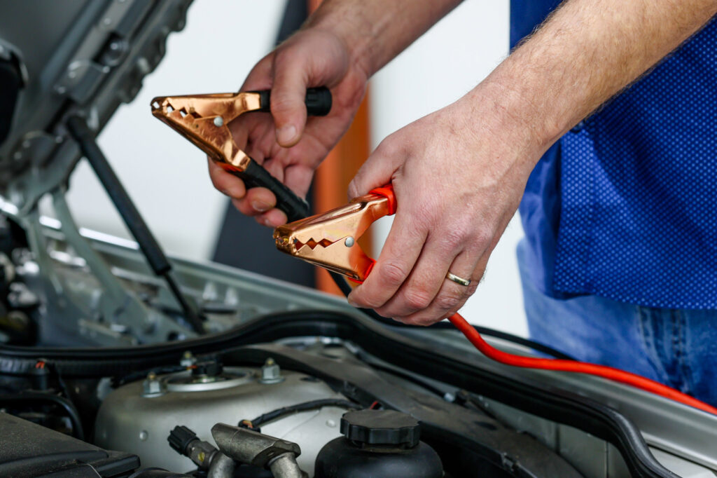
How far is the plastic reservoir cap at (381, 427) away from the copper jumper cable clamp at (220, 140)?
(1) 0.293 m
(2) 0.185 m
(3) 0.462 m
1
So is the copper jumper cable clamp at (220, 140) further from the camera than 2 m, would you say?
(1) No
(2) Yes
1
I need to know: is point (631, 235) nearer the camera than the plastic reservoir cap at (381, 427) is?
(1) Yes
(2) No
2
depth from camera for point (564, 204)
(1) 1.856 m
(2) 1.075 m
2
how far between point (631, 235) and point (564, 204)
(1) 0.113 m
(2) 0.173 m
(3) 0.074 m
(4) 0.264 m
3
